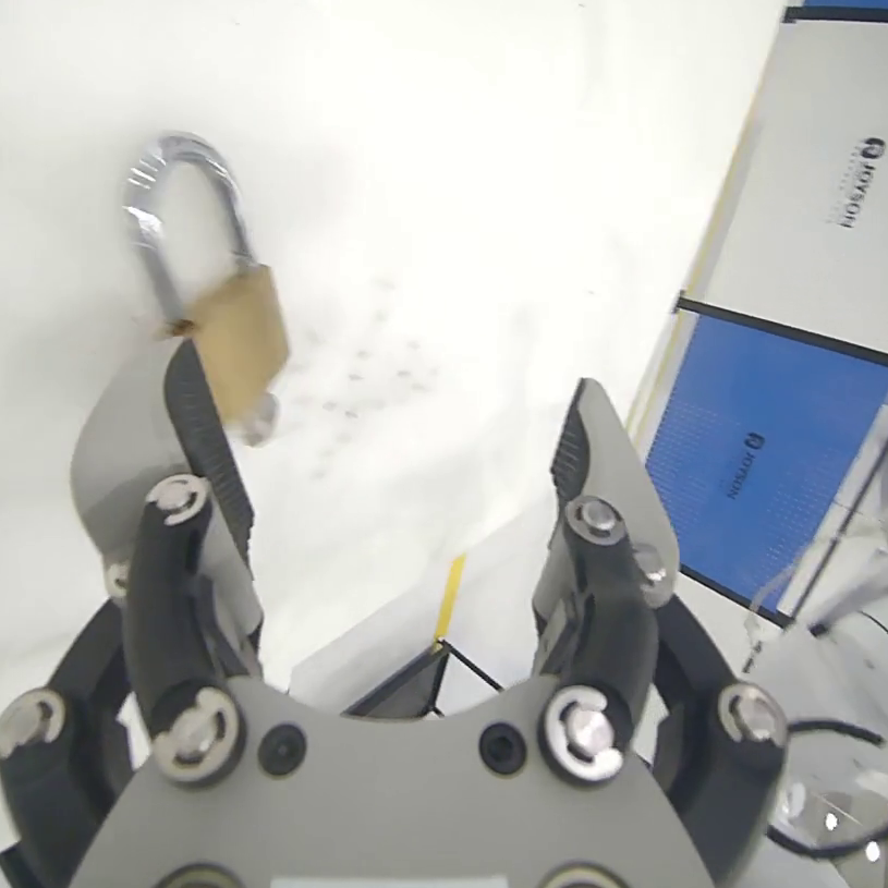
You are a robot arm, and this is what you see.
(1) Before I do anything, I need to know how wide the brass padlock near 235,327 is. In millimetres, please.
Solution: About 34 mm.
(2) how long is the thing, the brass padlock near 235,327
In millimetres, please.
Solution: Probably 101 mm.
(3) Between the silver shackle near 168,150 and the brass padlock near 235,327, which is nearer the lens?
Solution: The silver shackle is the nearer one.
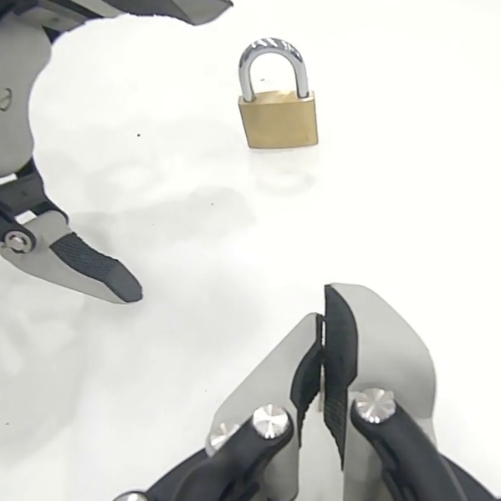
(4) Between the silver shackle near 269,44 and the brass padlock near 273,118, which is nearer the lens?
Solution: The silver shackle is the nearer one.
